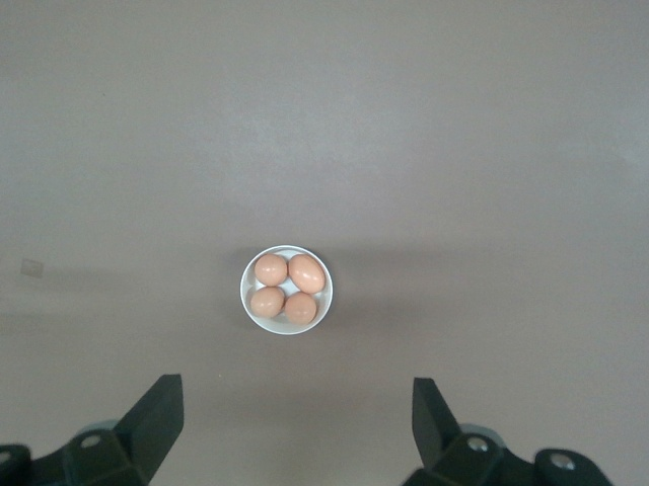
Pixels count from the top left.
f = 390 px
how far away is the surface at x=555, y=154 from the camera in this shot 53.4 cm
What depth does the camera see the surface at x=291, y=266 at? 51.6 cm
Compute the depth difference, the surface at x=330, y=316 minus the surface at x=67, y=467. 46.4 cm
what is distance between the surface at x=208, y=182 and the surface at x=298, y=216 13.0 cm
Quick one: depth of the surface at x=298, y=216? 54.1 cm
